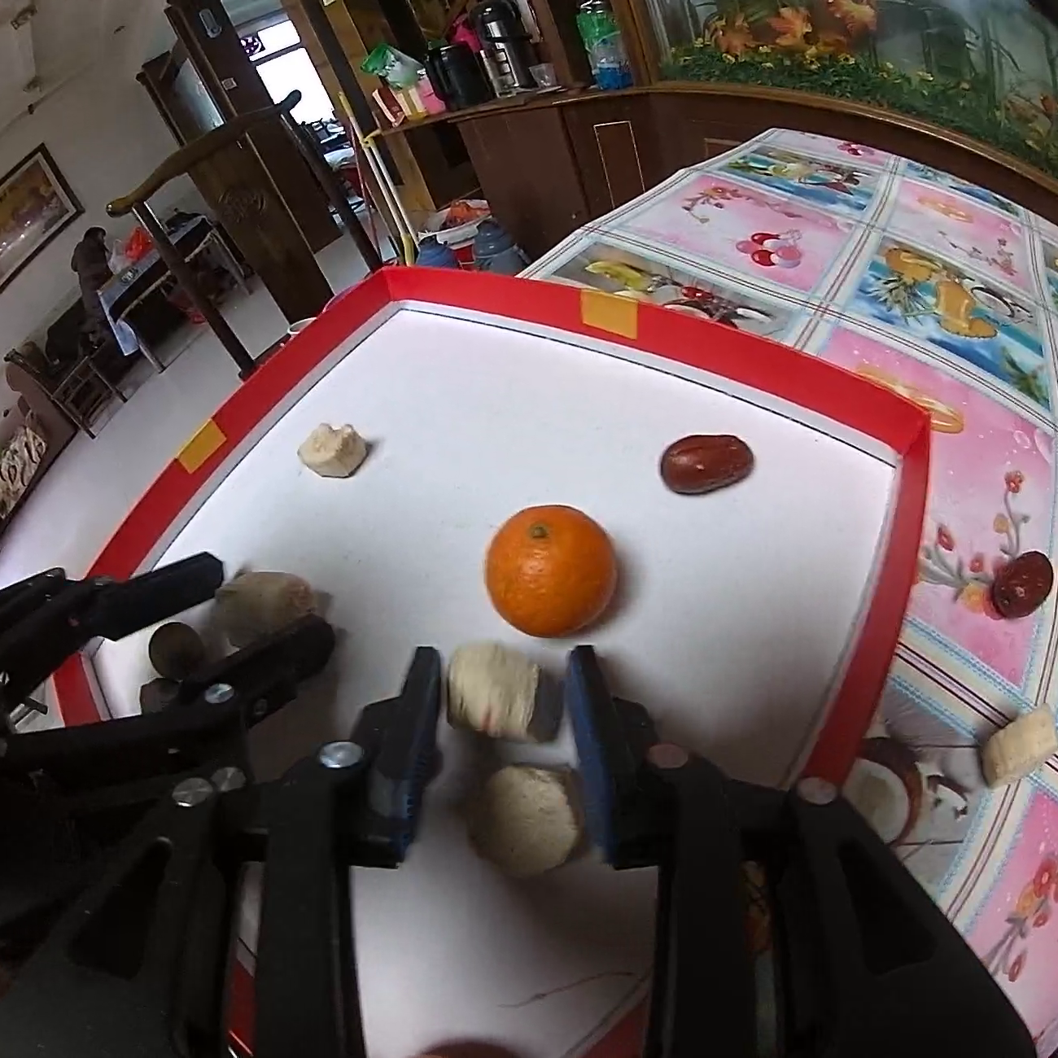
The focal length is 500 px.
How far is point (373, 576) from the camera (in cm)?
16.1
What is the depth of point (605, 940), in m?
0.088
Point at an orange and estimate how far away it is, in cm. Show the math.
Position in the image: (552, 570)
Endpoints: (483, 571), (618, 571)
Size in the image = 618 - 483 = 135 px
Physical size ~ 3.3 cm
Depth = focal length * physical size / size in the image = 500 * 3.3 / 135 = 12.2 cm
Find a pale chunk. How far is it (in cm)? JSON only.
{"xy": [495, 692], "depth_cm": 10.5}
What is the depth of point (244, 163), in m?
0.703
